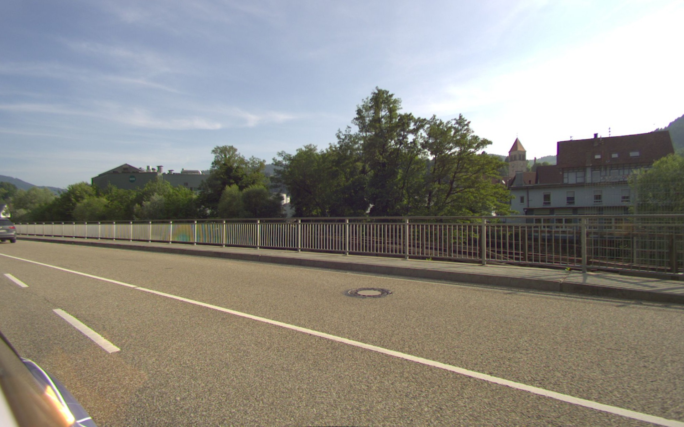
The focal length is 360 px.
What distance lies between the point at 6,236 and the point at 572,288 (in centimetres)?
2925

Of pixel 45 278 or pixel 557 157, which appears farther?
pixel 557 157

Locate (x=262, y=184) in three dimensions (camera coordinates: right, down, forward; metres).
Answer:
(-12.95, -4.74, 62.09)

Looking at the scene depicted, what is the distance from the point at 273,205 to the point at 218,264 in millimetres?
38086

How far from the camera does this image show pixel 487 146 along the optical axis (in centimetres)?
3950

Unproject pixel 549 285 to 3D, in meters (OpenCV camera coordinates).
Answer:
(3.98, 1.32, 6.64)

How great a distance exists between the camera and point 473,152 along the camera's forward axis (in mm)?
38706

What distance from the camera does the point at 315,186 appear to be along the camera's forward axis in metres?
55.8

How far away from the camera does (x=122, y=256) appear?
49.2 ft

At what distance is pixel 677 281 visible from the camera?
24.2 ft

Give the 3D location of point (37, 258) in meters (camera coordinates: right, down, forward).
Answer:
(-12.21, 1.84, 14.50)

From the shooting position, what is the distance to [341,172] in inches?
1836

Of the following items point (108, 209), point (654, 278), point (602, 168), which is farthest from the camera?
point (108, 209)

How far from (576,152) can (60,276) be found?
69.2m

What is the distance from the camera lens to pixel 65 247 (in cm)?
2072

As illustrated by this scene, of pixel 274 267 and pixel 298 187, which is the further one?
pixel 298 187

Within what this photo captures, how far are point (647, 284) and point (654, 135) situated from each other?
218ft

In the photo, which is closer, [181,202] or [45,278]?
[45,278]

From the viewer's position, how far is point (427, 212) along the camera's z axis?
139 feet

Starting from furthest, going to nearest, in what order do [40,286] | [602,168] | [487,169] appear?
[602,168]
[487,169]
[40,286]

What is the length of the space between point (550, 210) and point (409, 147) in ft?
69.2

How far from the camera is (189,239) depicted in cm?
1695

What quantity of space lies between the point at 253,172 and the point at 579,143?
55667mm
